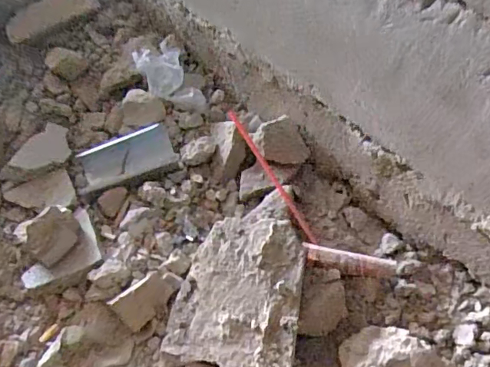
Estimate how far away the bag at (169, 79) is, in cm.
79.3
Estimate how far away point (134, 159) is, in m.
0.736
